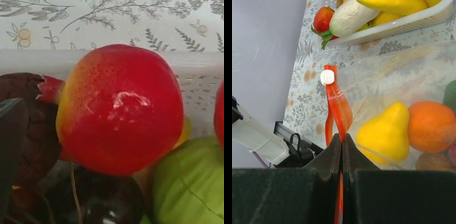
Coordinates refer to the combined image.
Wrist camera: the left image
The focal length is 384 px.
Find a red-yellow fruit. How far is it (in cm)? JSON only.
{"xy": [119, 107], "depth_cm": 19.6}
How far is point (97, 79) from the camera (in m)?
0.20
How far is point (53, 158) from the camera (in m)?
0.24
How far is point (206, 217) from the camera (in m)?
0.24
